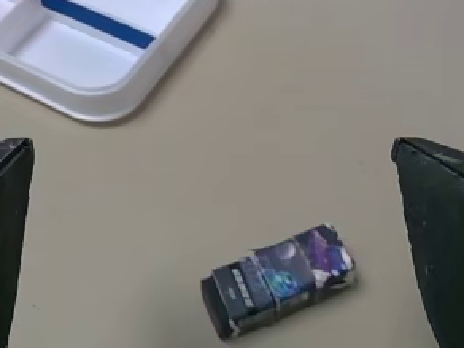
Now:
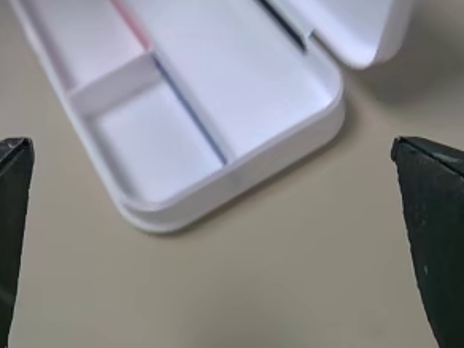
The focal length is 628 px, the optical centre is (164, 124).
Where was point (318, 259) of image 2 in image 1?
[73, 316]
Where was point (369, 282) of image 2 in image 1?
[122, 329]
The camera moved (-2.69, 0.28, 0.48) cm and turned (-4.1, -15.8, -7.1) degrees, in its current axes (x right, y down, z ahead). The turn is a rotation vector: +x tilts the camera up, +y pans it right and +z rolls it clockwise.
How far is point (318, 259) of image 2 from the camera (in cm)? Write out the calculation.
Match in image 1: (73, 316)
Lens distortion: small
Corrected for the turn = (73, 316) rotated by (4.1, 15.8, 7.1) degrees = (227, 265)
Shift in x = 227 − 318 = -91 px
Pixels from centre = 227 − 164 = 63 px
Depth = (focal length × move right − pixels from centre × move ahead) ÷ shift = (628 × (-2.69) − 63 × 0.48) ÷ (-91) = (-1689.32 − 30.24) ÷ (-91) = -1719.56 ÷ (-91) = 18.9 cm
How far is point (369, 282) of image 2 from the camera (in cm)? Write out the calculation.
Match in image 1: (122, 329)
Lens distortion: small
Corrected for the turn = (122, 329) rotated by (4.1, 15.8, 7.1) degrees = (273, 287)
Shift in x = 273 − 369 = -96 px
Pixels from centre = 273 − 164 = 109 px
Depth = (focal length × move right − pixels from centre × move ahead) ÷ shift = (628 × (-2.69) − 109 × 0.48) ÷ (-96) = (-1689.32 − 52.32) ÷ (-96) = -1741.64 ÷ (-96) = 18.1 cm
